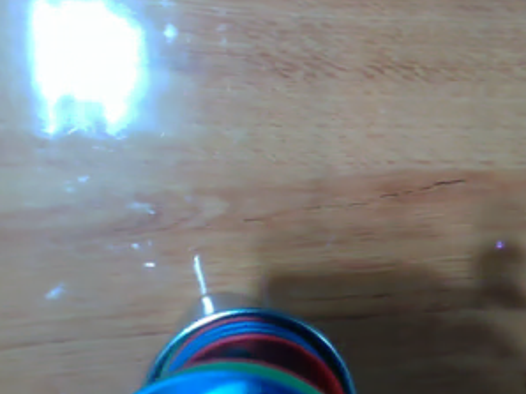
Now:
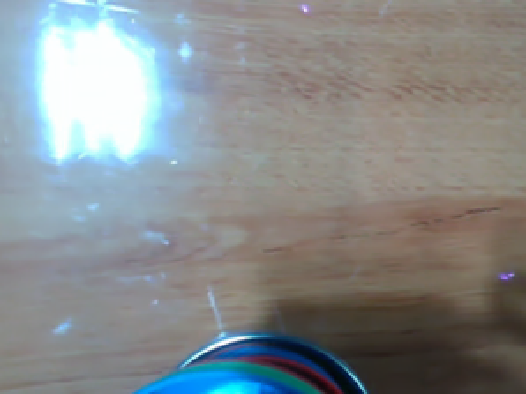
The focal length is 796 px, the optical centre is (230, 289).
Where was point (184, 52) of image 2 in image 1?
[169, 33]
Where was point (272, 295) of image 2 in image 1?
[253, 262]
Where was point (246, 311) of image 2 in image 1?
[228, 277]
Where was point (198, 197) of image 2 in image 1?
[183, 170]
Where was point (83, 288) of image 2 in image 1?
[75, 256]
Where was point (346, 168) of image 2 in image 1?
[322, 143]
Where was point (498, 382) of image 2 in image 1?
[462, 343]
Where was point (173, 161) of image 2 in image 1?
[159, 136]
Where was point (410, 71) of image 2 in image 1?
[382, 51]
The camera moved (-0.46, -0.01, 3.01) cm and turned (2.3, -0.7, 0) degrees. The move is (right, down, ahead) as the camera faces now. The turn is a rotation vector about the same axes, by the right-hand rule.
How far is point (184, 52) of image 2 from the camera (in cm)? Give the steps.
Same point in image 1: (169, 33)
Lens distortion: small
Corrected for the turn = (169, 33) rotated by (-2.3, 0.7, 0) degrees = (179, 68)
Shift in y = 68 - 52 = 16 px
Pixels from centre = 68 - 289 = -221 px
Depth = (focal length * move down - pixels from centre * move ahead) / shift = (796 * (-0.01) - (-221) * 3.01) / 16 = (-7.96 - (-665.21)) / 16 = 657.25 / 16 = 41.1 cm
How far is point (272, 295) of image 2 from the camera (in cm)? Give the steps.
Same point in image 1: (253, 262)
Lens distortion: small
Corrected for the turn = (253, 262) rotated by (-2.3, 0.7, 0) degrees = (263, 294)
Shift in x = 263 - 272 = -9 px, too small to triangulate
Depth by eye: about 42.7 cm
